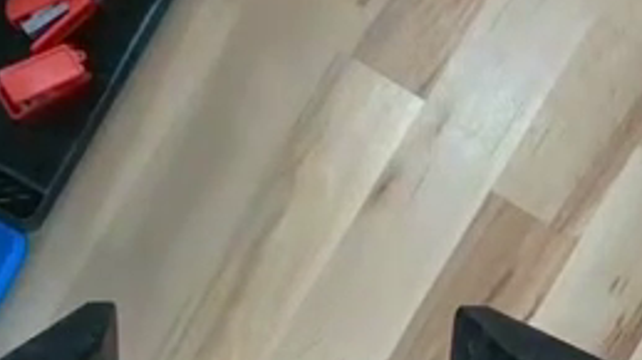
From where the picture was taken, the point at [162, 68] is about 36.1 cm away.
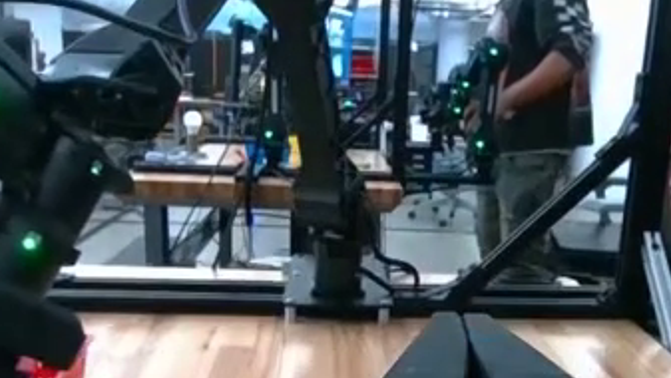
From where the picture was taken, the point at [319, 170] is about 71.7 cm away.
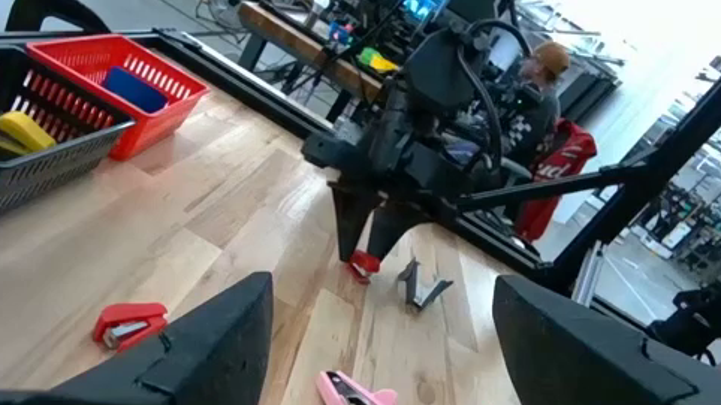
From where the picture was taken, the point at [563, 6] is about 415.2 cm away.
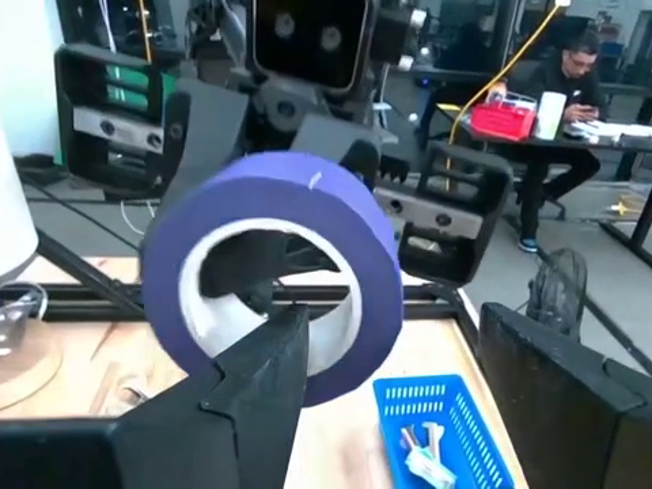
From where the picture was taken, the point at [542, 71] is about 251.8 cm away.
